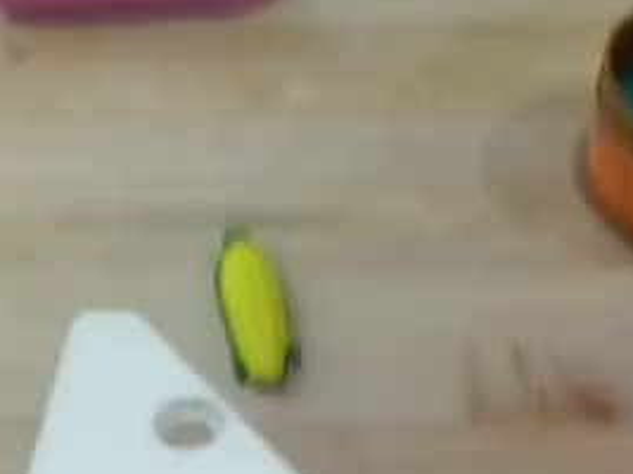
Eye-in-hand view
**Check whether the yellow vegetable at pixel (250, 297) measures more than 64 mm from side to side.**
No

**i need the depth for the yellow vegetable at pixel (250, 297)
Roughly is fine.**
44 cm

